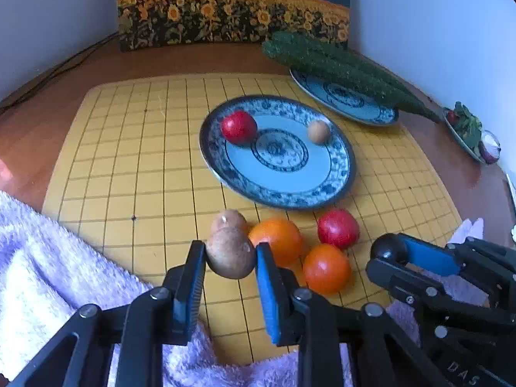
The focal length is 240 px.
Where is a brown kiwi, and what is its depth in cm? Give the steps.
Location: (230, 252)
Endpoints: (226, 226), (235, 278)
Size in the image = sqrt((235 - 226)**2 + (278 - 226)**2) = 53 px
Actual size ~ 2.6 cm
Distance from the camera = focal length * actual size / size in the image = 240 * 2.6 / 53 = 11.8 cm
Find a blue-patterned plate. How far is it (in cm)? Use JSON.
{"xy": [276, 186], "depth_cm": 19.1}
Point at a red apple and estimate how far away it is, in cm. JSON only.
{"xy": [338, 228], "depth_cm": 14.8}
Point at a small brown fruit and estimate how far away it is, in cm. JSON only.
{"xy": [319, 131], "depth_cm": 21.5}
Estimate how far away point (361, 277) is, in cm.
15.3
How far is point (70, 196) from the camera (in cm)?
17.4
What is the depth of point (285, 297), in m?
0.08
